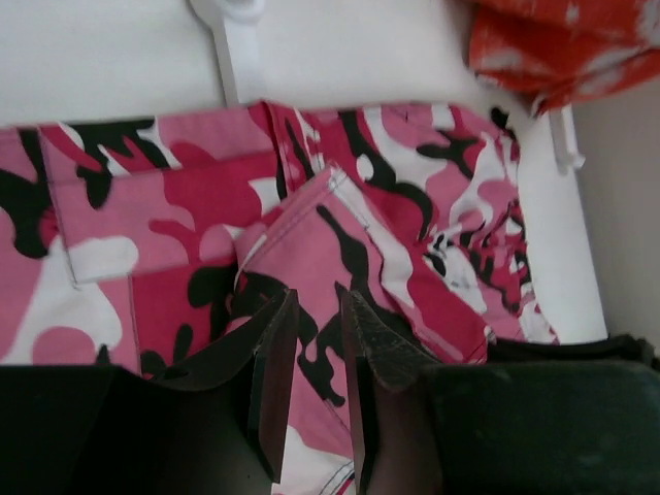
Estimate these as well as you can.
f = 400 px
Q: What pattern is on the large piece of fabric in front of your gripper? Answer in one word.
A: Camouflage
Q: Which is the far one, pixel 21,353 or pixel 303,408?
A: pixel 303,408
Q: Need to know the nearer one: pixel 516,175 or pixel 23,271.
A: pixel 23,271
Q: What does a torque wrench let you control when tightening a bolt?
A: How much torque is applied
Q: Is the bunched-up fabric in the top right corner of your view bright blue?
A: No, it's red or orange.
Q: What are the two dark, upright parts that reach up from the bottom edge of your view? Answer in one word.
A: Gripper
